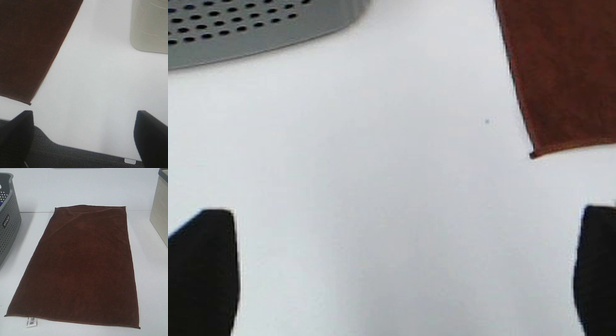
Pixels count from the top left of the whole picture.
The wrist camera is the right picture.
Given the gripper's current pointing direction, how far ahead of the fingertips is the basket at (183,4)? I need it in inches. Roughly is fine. 9 inches more.
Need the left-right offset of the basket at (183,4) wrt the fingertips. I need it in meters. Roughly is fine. 0.11 meters to the left, approximately.
